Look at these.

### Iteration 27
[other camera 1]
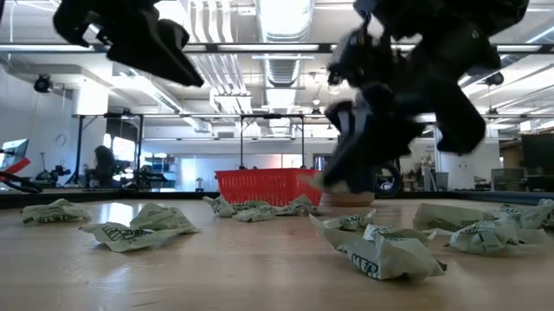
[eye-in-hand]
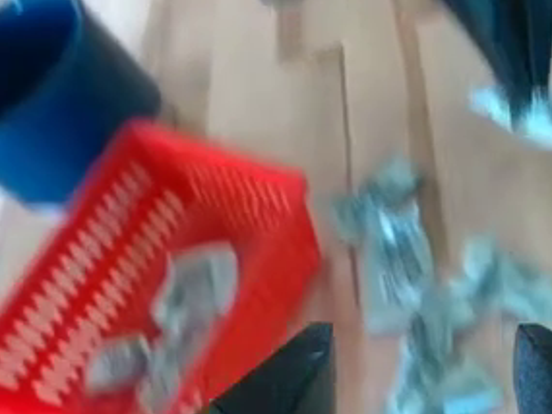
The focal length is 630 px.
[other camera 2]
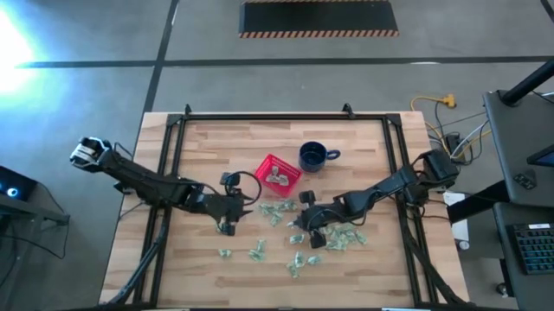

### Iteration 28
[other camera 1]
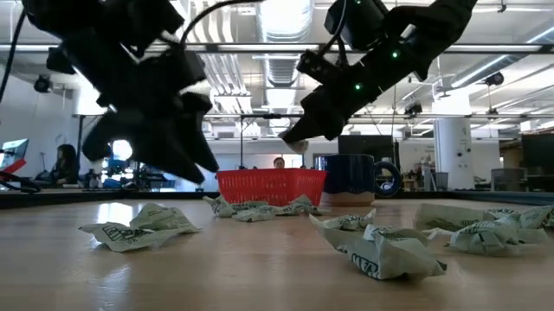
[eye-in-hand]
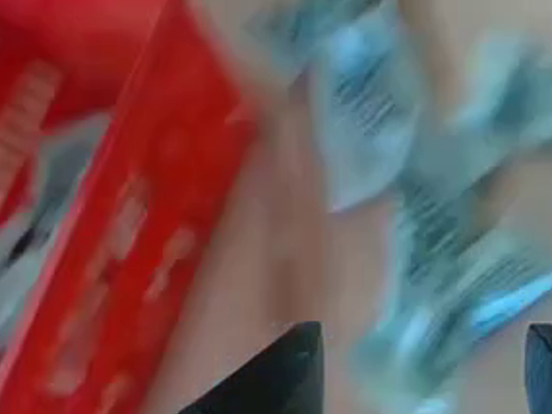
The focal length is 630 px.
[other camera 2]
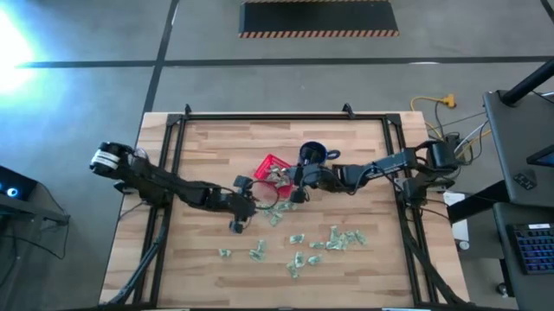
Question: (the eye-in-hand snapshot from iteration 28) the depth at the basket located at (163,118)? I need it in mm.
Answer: about 162 mm

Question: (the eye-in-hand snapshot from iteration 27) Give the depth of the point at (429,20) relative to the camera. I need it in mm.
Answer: about 349 mm

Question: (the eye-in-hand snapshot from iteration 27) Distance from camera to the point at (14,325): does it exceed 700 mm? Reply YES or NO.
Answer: NO

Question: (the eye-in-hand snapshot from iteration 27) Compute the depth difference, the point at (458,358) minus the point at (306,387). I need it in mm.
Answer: about 167 mm

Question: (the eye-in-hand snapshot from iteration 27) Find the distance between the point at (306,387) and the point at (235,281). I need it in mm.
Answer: about 233 mm

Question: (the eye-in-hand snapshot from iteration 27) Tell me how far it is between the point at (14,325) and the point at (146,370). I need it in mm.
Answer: about 60 mm

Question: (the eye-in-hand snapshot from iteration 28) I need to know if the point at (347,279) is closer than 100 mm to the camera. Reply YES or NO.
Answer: NO

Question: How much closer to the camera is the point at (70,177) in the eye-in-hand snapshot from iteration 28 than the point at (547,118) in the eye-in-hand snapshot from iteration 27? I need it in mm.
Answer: 71 mm

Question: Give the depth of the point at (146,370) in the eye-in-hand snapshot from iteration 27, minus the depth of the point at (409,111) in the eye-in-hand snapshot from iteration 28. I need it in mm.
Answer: 132 mm

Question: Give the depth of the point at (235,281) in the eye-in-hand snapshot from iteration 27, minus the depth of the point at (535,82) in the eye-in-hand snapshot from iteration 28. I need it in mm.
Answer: 158 mm

